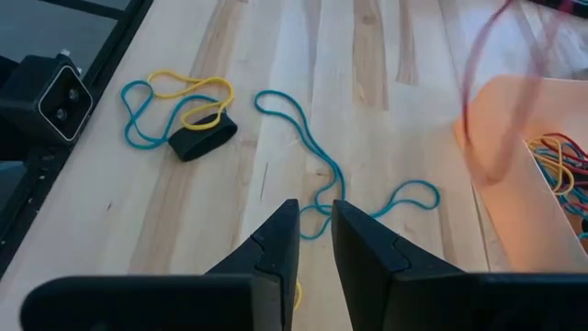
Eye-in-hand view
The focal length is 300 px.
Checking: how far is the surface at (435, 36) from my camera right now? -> about 41.2 cm
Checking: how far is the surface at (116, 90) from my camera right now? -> about 26.3 cm
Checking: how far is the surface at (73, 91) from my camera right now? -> about 21.5 cm
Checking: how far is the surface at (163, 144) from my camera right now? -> about 25.0 cm
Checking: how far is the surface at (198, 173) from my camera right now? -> about 24.6 cm
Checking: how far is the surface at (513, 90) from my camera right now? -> about 29.4 cm
